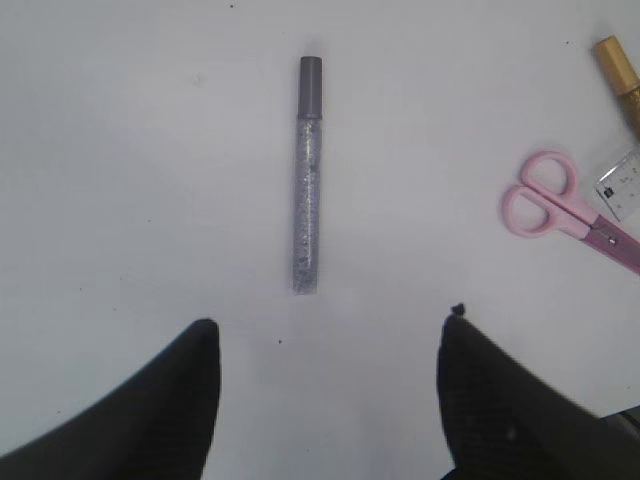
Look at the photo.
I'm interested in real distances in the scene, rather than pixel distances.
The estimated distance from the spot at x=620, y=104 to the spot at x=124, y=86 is 28.0 cm.
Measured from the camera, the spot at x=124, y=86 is 26.0 cm away.
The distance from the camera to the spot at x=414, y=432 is 29.8 cm.
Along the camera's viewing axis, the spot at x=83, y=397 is 27.5 cm out.
